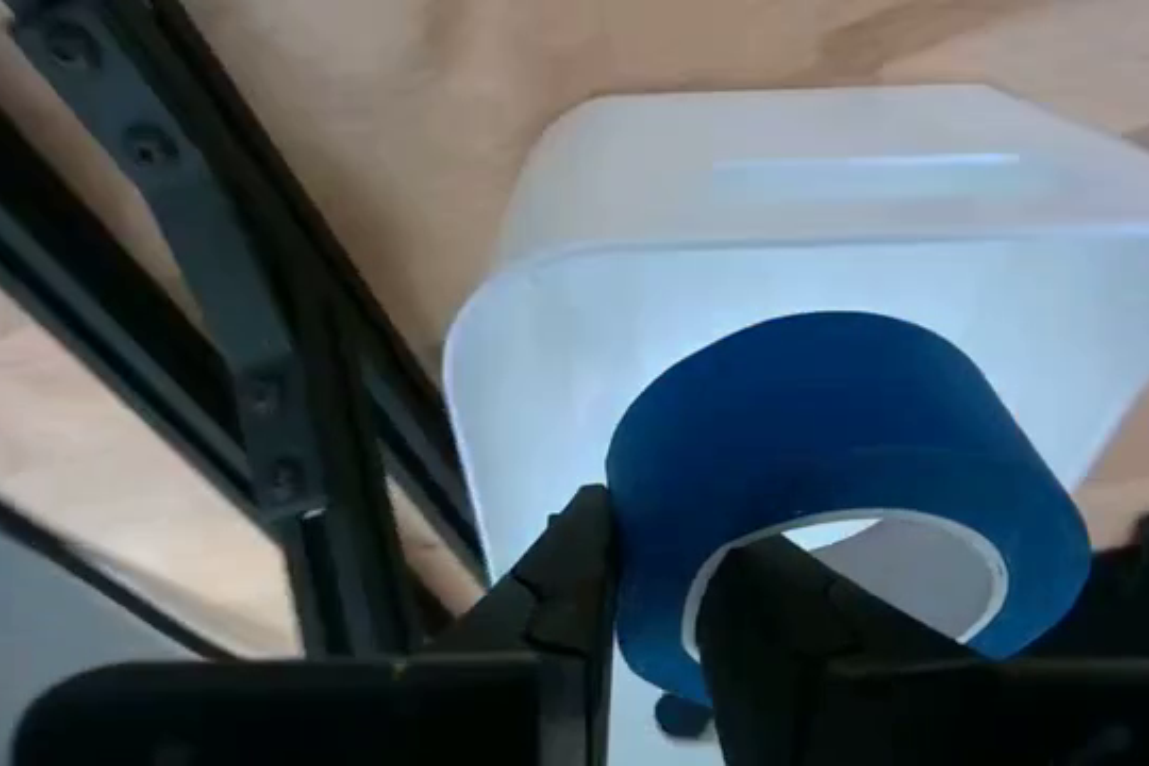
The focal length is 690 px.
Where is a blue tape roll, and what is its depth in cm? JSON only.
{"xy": [828, 413], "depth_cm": 8.3}
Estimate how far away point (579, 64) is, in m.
0.15
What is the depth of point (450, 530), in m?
0.24
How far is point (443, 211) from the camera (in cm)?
17.7
